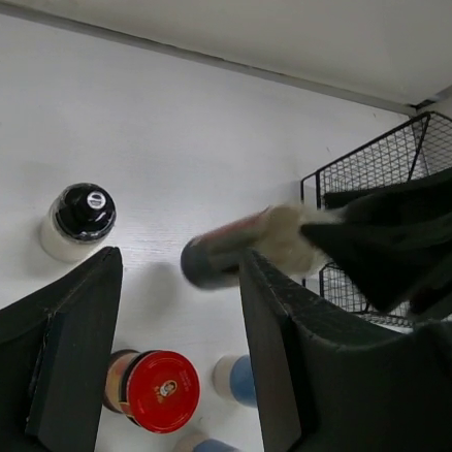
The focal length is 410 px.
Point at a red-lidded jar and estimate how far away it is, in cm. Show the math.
Position in the image: (153, 387)
Opposite edges: (152, 351), (152, 431)
Span in the image = 431 - 351 = 80 px
Real span ~ 6.3 cm
Depth = focal length * real span / span in the image = 410 * 6.3 / 80 = 32.3 cm
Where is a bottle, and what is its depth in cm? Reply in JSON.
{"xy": [79, 220], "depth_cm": 37.1}
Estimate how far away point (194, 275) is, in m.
0.431
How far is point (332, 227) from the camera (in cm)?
26.9
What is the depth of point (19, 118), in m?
0.490
